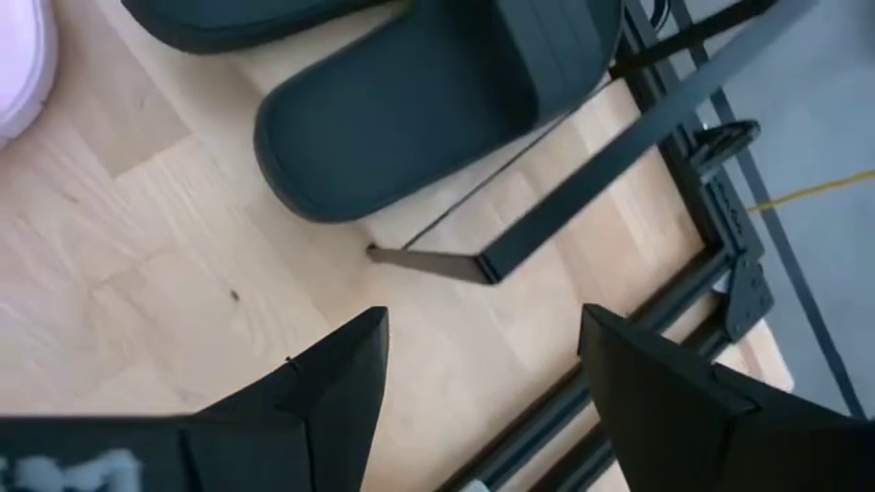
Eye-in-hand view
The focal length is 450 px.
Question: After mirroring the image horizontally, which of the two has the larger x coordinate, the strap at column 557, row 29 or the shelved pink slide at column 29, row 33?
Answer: the shelved pink slide

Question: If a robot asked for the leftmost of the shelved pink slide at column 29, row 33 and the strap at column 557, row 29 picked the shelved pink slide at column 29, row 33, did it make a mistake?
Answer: no

